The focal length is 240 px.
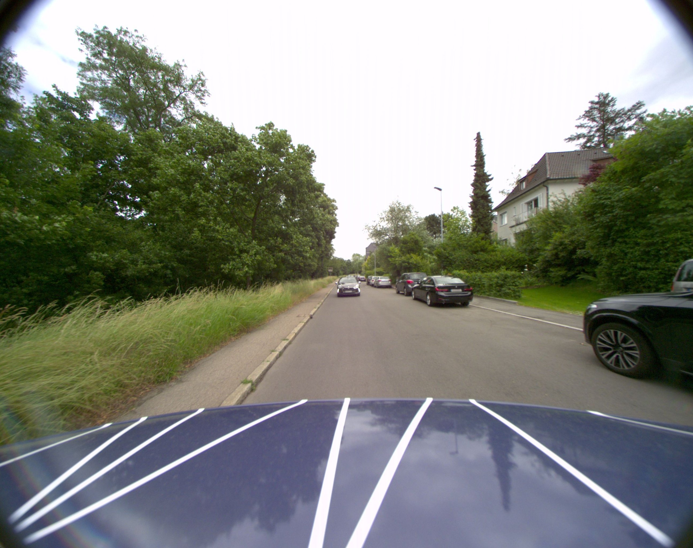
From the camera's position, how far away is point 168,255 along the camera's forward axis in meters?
13.2

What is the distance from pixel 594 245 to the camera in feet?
32.9

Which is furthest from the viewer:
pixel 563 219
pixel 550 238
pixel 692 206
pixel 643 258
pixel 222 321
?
pixel 550 238

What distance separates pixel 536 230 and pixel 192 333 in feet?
69.0

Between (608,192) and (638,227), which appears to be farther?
(608,192)

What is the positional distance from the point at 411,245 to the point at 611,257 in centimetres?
1771

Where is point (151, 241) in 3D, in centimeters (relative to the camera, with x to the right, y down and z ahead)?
(-1071, -194, 1330)

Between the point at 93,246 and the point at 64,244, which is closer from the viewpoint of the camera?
the point at 64,244

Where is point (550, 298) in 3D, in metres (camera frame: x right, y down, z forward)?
(10.18, 1.07, 12.25)

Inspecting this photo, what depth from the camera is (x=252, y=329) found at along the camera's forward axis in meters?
6.88

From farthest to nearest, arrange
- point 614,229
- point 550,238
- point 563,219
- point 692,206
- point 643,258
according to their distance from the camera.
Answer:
point 550,238 → point 563,219 → point 614,229 → point 643,258 → point 692,206

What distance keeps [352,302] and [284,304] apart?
524cm

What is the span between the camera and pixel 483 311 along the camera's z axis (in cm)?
1028

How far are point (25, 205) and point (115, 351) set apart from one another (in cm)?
941

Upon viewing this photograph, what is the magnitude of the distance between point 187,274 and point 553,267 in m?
23.0

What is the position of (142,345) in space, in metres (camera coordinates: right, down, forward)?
(-3.03, 1.01, 3.60)

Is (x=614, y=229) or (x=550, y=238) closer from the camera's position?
(x=614, y=229)

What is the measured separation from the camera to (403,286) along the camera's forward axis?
670 inches

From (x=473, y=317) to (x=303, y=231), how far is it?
1120cm

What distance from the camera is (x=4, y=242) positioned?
24.3 feet

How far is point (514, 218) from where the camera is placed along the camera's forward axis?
24939mm

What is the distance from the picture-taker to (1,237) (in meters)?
6.98

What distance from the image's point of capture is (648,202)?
9.18m
